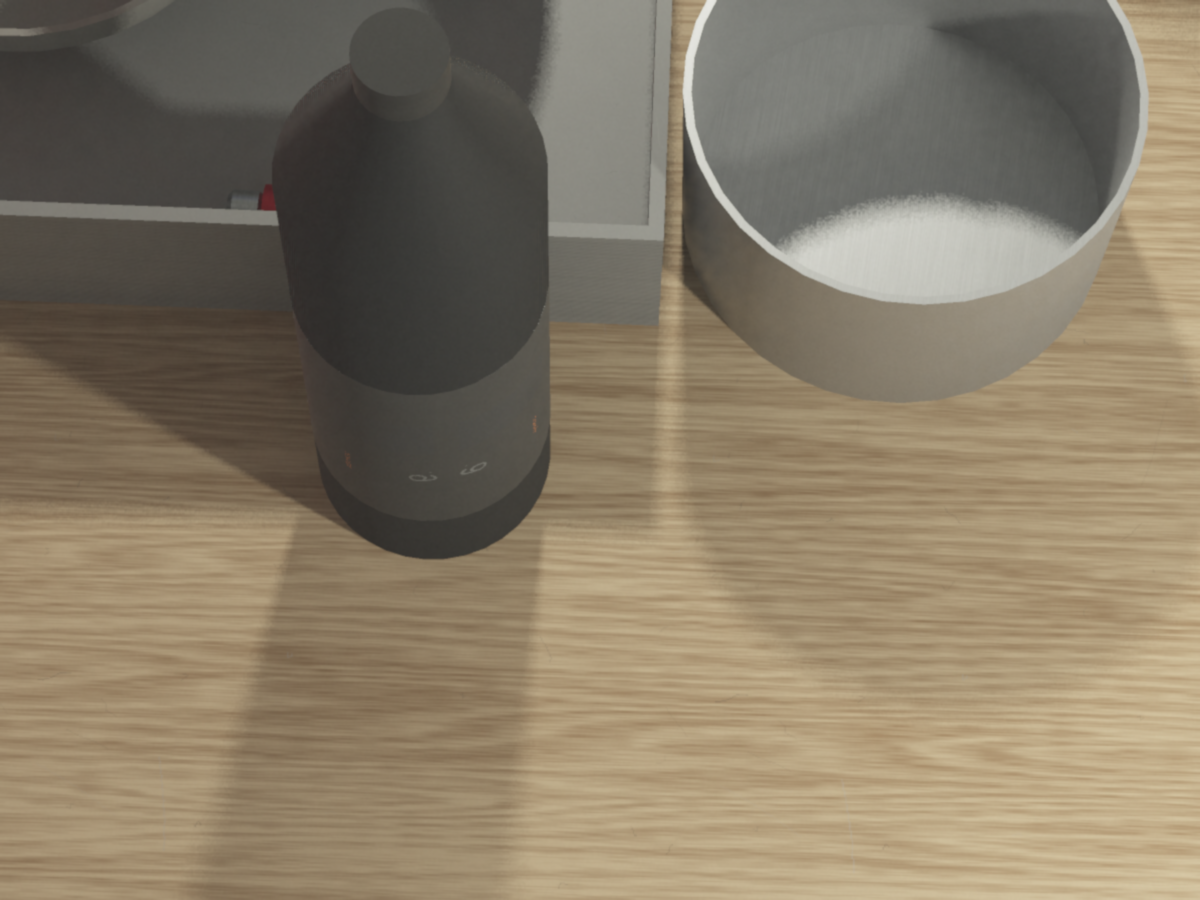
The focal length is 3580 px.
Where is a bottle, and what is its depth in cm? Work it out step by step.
Position in the image: (420, 289)
Edges: (289, 285), (548, 282)
Span in the image = √((548 − 289)² + (285 − 282)²) = 259 px
Physical span ≈ 8.6 cm
Distance from the camera = focal length × physical span ÷ span in the image = 3580 × 8.6 ÷ 259 = 118.9 cm
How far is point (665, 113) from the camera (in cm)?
132.4
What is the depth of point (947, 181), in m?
1.393
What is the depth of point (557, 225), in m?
1.306
